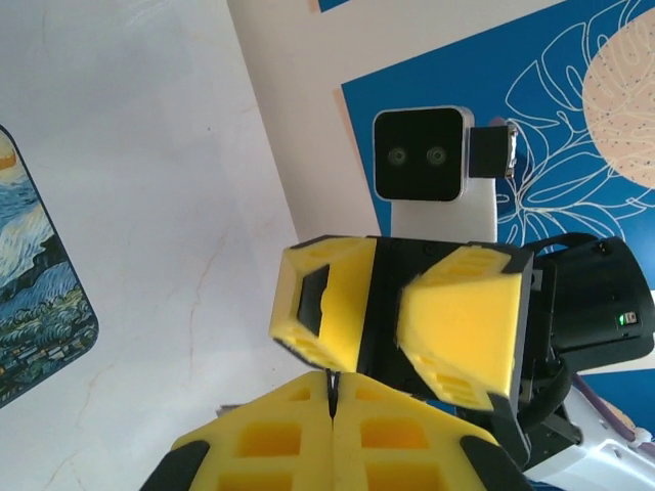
**Question:** Seen from the camera, which is farther off, point [549, 107] or the key @ [333, 387]?
**Answer:** For point [549, 107] versus the key @ [333, 387], the deeper object is point [549, 107].

**Question:** i need the depth for point [181, 329]
Measure in centimeters.
**Answer:** The camera is separated from point [181, 329] by 38.3 cm.

**Question:** Is point [455, 329] more in the foreground than point [406, 59]? (yes/no)
**Answer:** Yes.

**Question:** How far apart are the key @ [333, 387] and point [549, 107] in real space, point to point (centimeters)?
**Answer:** A straight line from the key @ [333, 387] to point [549, 107] would be 61.1 cm long.

**Question:** Camera-to-point [640, 76] range (centimeters)?
**Answer:** By my estimate, point [640, 76] is 52.1 cm from the camera.

**Question:** Can you tell if point [100, 313] is more than 10 cm away from the camera? (yes/no)
**Answer:** Yes.

